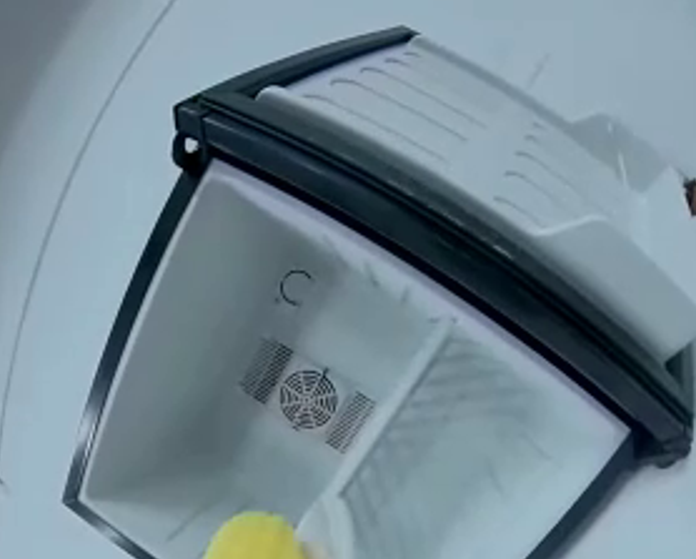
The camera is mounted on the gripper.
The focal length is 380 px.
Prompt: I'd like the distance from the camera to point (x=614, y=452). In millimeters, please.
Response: about 256 mm

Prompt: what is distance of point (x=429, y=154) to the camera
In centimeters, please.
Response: about 33.6 cm

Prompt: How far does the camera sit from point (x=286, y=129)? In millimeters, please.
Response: about 274 mm

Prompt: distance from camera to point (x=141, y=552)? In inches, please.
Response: about 11.6 in

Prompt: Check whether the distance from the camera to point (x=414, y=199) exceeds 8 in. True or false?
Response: true

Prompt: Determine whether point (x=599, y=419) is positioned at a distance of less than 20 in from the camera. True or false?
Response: true

